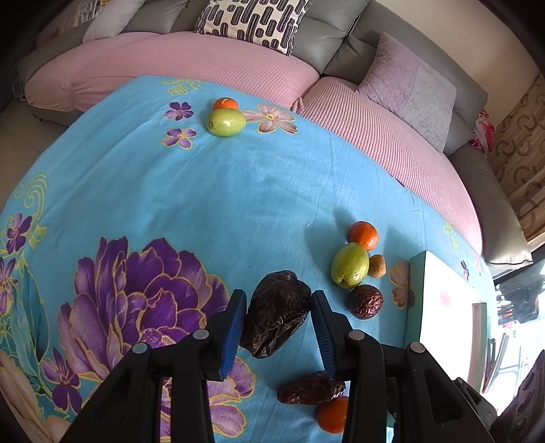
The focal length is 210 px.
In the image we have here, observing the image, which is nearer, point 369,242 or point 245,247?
point 245,247

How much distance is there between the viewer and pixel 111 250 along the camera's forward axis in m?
0.14

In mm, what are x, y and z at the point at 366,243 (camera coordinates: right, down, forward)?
(99, 3, 215)

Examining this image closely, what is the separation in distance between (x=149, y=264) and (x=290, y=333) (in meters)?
0.12

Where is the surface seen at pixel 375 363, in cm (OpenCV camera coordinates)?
(3.5, 4.3, 5.8)

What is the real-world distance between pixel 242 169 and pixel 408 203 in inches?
11.37

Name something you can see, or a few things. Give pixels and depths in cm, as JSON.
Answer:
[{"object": "big wrinkled date", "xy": [275, 315], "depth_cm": 11.1}, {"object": "green fruit", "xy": [350, 265], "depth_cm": 18.5}, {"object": "small brown fruit", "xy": [377, 266], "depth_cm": 21.3}, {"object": "white tray", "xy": [443, 307], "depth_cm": 24.3}, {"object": "blue flowered cloth", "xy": [204, 211], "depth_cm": 18.7}]

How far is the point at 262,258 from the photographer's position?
0.615ft

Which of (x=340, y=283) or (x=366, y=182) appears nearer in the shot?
(x=340, y=283)

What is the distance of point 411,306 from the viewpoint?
211 mm

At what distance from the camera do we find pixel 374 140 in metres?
0.38

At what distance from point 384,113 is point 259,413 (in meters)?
0.73

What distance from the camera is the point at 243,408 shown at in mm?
126

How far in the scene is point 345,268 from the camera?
0.19m

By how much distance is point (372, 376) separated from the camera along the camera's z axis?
0.05 metres

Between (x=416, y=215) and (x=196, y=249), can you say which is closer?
(x=196, y=249)

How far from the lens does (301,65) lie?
552 mm

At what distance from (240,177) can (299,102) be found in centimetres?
34.0
